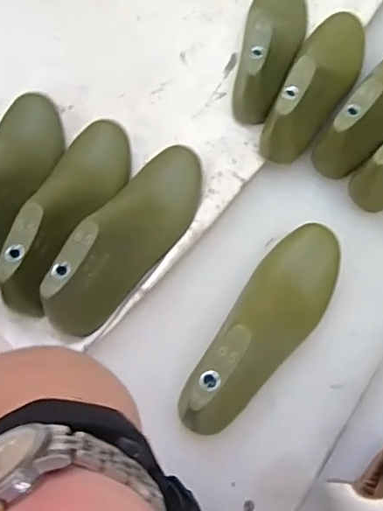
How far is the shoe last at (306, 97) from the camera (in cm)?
63.0
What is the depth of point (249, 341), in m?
0.460
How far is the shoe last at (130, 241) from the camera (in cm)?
53.4
